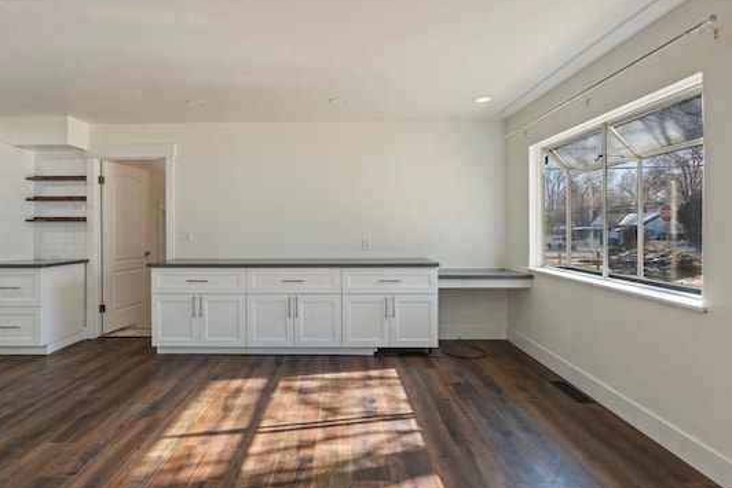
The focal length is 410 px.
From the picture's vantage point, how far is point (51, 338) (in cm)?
375

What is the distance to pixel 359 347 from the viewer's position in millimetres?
3828

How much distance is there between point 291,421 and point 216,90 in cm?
257

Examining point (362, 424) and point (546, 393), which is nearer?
point (362, 424)

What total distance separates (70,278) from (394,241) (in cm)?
337

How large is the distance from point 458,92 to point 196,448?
10.5ft

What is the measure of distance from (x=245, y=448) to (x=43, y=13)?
8.35ft

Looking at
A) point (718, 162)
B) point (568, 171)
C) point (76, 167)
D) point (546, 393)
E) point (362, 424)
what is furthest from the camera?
point (76, 167)

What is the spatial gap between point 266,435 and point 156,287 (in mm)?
2104

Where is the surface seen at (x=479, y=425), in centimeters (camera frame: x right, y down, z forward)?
(67, 108, 252)

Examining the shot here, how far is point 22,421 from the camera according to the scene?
7.89ft

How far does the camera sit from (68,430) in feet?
7.56

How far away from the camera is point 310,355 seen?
3.84m

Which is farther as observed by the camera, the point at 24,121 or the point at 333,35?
the point at 24,121

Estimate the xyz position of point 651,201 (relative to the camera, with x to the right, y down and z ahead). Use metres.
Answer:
(1.75, -0.27, 2.62)

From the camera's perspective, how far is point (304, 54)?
260 cm

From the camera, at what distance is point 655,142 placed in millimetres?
2567

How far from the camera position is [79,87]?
3064mm

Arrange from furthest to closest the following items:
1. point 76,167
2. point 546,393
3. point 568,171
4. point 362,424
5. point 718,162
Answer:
1. point 76,167
2. point 568,171
3. point 546,393
4. point 362,424
5. point 718,162

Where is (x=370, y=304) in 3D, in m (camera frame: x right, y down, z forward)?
(0.03, 0.56, 3.81)

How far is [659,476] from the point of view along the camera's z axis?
206 cm

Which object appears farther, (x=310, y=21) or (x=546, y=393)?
(x=546, y=393)

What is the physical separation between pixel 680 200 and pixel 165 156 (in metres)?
4.37
